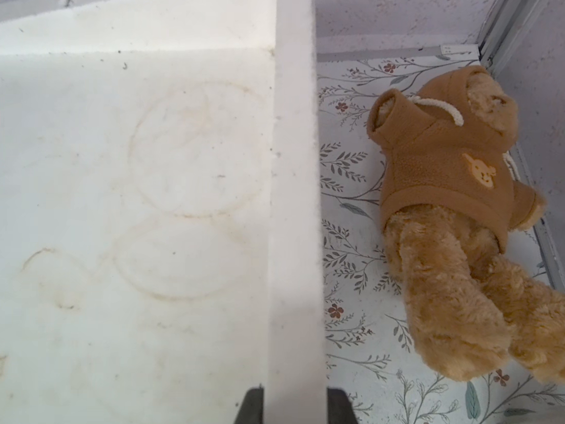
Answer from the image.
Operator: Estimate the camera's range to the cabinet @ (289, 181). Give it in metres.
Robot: 0.103 m.
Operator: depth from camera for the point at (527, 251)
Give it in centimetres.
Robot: 36.1 cm.
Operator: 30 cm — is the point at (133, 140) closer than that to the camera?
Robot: Yep.
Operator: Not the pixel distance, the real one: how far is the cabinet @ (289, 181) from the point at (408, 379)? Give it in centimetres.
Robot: 30.1 cm.
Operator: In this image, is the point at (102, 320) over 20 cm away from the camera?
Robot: Nope.
